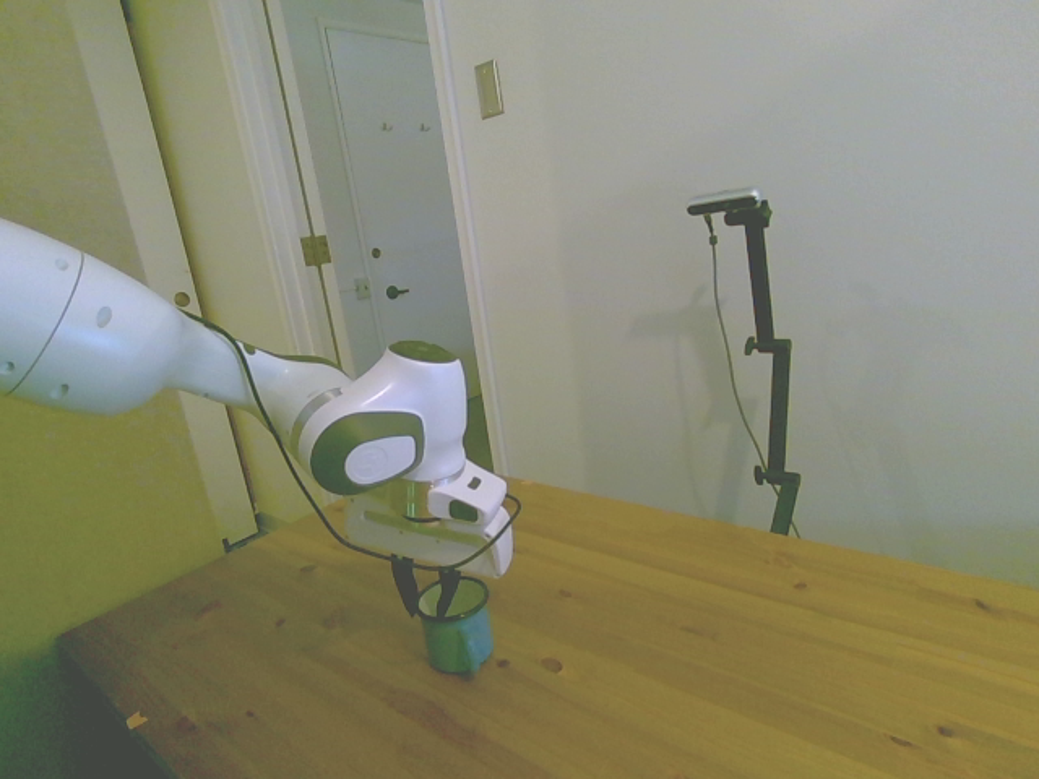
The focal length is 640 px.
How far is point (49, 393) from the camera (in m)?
0.43
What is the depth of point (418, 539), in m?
0.72
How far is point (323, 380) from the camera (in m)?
0.63
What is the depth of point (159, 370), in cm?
46.8
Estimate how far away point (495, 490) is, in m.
0.69
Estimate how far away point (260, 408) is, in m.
0.65
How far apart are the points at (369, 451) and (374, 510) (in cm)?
16.7
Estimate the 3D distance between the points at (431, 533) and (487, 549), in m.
0.07
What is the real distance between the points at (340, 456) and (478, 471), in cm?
18.1
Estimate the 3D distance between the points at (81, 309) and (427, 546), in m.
0.42
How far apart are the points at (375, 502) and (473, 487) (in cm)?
12.0
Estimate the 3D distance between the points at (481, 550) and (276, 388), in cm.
27.3
